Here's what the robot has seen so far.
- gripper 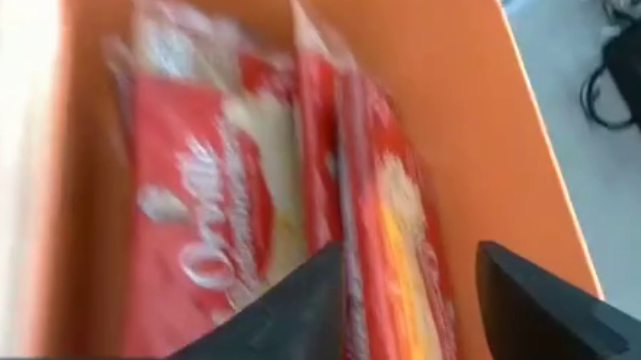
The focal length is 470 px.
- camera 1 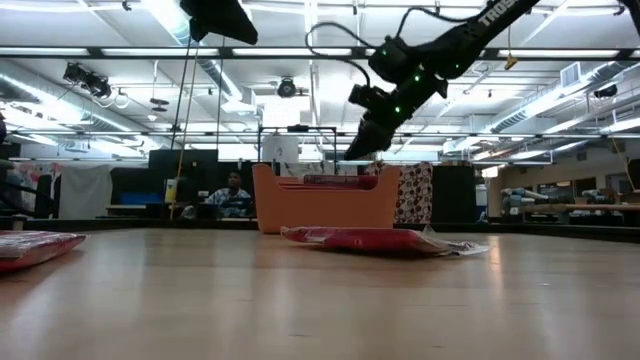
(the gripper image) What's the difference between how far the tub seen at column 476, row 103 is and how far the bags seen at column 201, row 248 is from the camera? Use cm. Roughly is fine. 4 centimeters
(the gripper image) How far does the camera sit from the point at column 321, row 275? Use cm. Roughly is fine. 9 centimeters
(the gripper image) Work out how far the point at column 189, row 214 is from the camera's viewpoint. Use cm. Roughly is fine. 17 centimeters
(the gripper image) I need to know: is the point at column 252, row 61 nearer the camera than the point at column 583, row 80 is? yes
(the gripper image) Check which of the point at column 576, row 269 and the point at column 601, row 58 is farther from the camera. the point at column 601, row 58
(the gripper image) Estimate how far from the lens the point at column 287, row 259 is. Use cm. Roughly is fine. 18 centimeters
